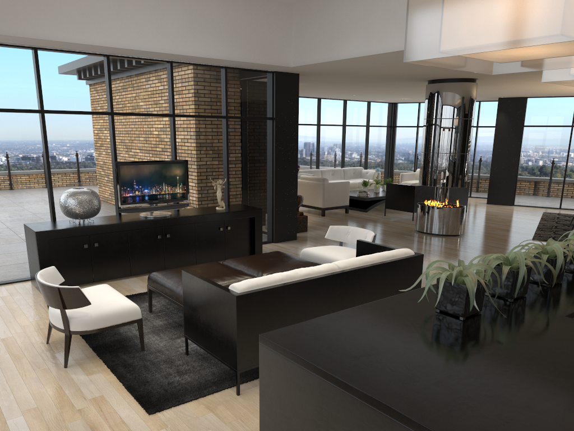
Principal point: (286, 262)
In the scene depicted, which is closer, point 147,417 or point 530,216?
point 147,417

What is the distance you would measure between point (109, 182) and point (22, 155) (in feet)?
3.50

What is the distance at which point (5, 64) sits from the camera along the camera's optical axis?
18.3 feet

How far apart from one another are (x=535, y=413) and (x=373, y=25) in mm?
5602

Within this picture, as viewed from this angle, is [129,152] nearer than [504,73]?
No

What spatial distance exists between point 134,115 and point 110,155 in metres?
0.61

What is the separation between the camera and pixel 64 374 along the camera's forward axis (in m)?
3.82

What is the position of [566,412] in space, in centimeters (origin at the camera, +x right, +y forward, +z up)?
(78, 138, -42)

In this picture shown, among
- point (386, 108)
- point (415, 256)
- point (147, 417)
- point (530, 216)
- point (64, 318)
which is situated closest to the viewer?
point (147, 417)

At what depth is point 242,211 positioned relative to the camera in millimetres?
7028

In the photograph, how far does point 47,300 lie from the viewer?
154 inches

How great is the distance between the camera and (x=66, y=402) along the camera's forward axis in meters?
3.42

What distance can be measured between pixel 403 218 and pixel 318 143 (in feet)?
13.1

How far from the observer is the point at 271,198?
27.0ft

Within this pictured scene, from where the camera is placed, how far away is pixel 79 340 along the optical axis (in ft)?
14.5

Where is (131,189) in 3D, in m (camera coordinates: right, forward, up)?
(-1.98, 6.28, 0.93)

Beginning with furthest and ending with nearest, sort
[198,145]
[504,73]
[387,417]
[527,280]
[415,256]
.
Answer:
[198,145] > [415,256] > [527,280] > [504,73] > [387,417]

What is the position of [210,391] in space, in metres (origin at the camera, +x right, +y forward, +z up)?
(-0.55, 3.55, -0.92)

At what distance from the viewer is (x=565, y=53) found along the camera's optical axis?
1605 mm

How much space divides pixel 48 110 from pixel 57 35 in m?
0.96

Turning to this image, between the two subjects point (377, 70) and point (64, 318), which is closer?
point (64, 318)

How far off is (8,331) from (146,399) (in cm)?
202

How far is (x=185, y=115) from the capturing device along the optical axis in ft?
22.9
